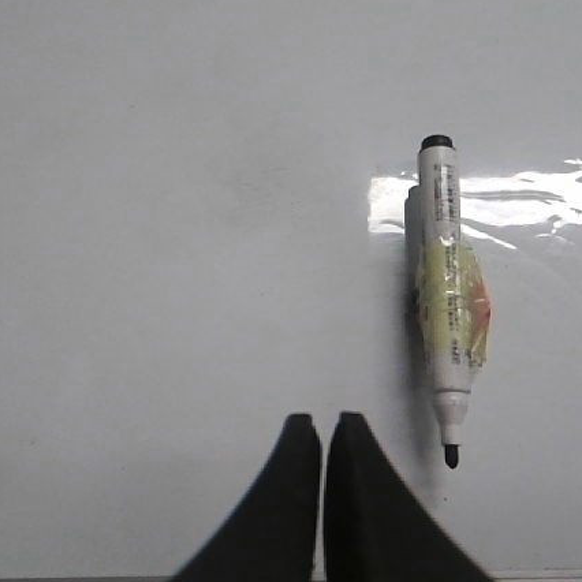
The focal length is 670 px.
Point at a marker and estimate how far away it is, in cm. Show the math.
Position in the image: (452, 297)
Edge pixels: (426, 138), (468, 402)
Span in pixels = sqrt((468 - 426)^2 + (402 - 138)^2) = 267 px
Actual span ≈ 10.8 cm
Depth = focal length * actual span / span in pixels = 670 * 10.8 / 267 = 27.1 cm
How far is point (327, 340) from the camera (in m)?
0.270
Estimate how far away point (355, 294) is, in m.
0.278
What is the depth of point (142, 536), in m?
0.242
